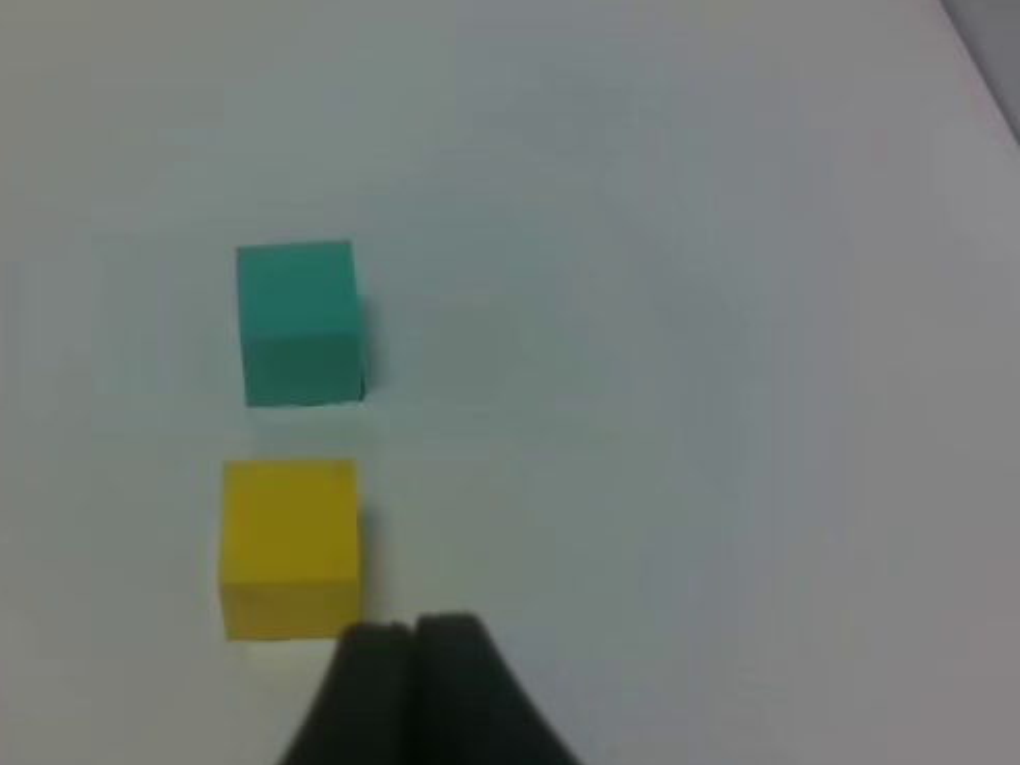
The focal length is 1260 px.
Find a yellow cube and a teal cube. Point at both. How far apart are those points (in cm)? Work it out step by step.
Yellow cube: pixel (289, 556), depth ≈ 36.1 cm
Teal cube: pixel (299, 307), depth ≈ 41.8 cm
Gap in the image plane ≈ 7.4 cm
Depth gap = 41.8 - 36.1 = 5.7 cm
Straight-line distance = sqrt(gap in the image plane^2 + depth gap^2) = sqrt(7.4^2 + 5.7^2) = 9.3 cm
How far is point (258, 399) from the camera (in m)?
0.438
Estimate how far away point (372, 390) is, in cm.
44.8
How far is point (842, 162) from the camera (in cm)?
52.8
